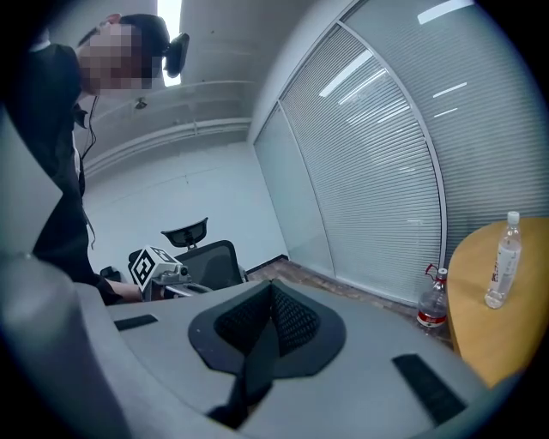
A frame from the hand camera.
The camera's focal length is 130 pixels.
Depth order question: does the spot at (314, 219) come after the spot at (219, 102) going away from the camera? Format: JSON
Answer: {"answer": false}
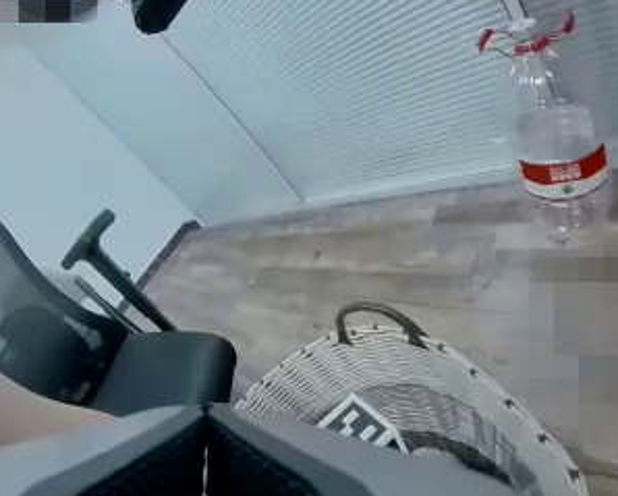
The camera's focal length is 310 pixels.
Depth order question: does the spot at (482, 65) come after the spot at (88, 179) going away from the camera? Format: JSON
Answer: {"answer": false}
